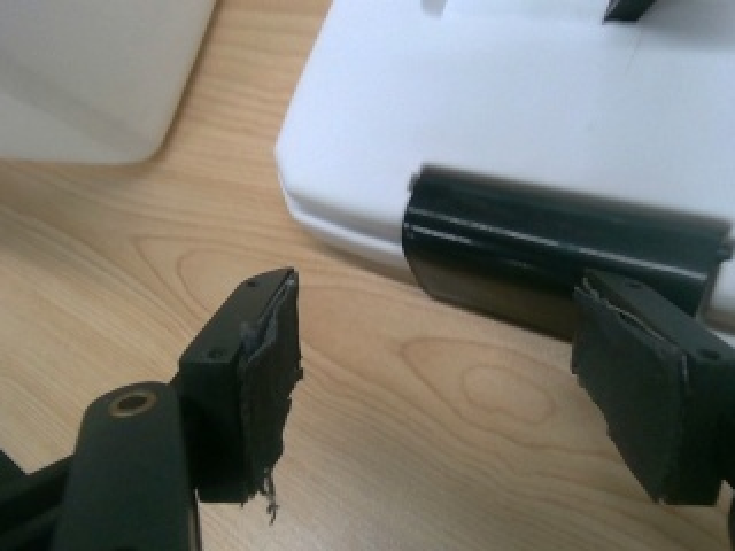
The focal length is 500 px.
**Question:** How far into the scene is the spot at (251, 386), counting from the camera?
**Answer:** 74 mm, roughly.

**Question:** Estimate depth: the spot at (10, 370).
**Answer:** It's roughly 224 mm from the lens.

**Question:** Depth order question: does the spot at (437, 396) come after the spot at (184, 95) going away from the camera? Reply YES or NO.
**Answer:** NO

**Question:** Which of the spot at (297, 60) or the spot at (354, 464) is the shorter distance from the camera?
**Answer:** The spot at (354, 464) is nearer the lens.

**Question:** Report the depth value at the spot at (660, 301).
**Answer:** It's roughly 87 mm from the lens.

**Question:** how far between the spot at (297, 60) and the spot at (660, 301)
**Answer:** 164 mm

